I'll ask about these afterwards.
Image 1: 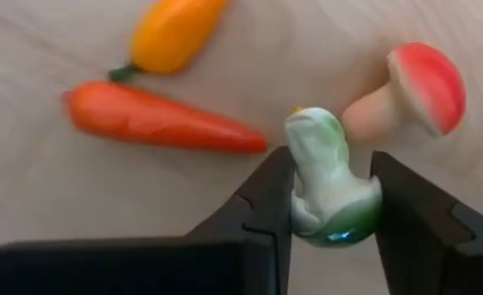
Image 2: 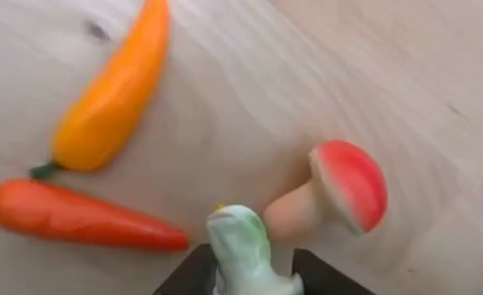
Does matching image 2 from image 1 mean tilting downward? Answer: no
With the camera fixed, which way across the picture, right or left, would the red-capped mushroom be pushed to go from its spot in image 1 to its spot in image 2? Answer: left
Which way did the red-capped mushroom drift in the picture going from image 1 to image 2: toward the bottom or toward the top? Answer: toward the bottom
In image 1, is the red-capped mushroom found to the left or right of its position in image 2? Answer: right
